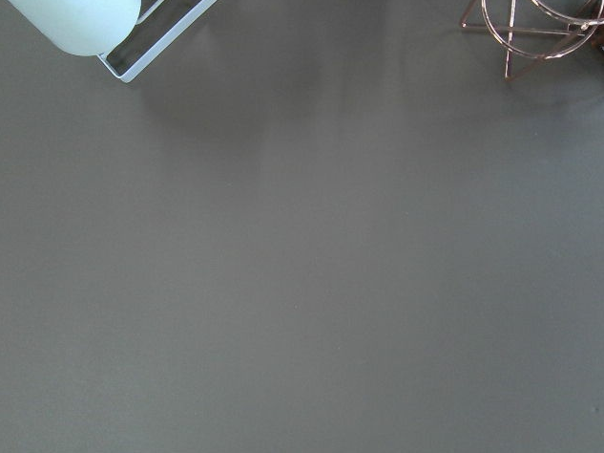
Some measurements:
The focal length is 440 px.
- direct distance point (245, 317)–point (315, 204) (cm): 12.0
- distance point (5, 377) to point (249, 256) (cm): 26.1
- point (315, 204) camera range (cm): 39.4
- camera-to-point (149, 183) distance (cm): 40.3
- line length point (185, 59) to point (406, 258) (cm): 26.5
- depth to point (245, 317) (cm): 40.0
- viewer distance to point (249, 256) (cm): 39.8
